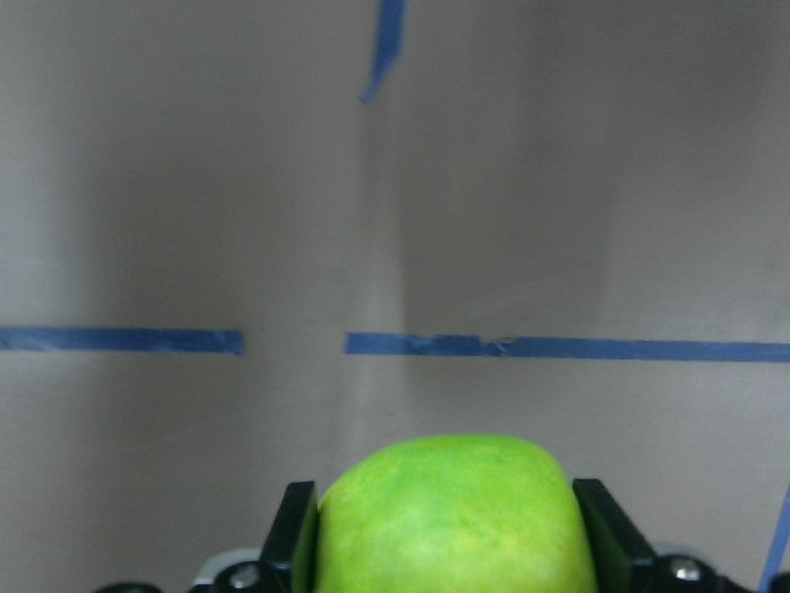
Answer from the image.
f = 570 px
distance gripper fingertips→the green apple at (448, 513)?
approx. 2.2 centimeters
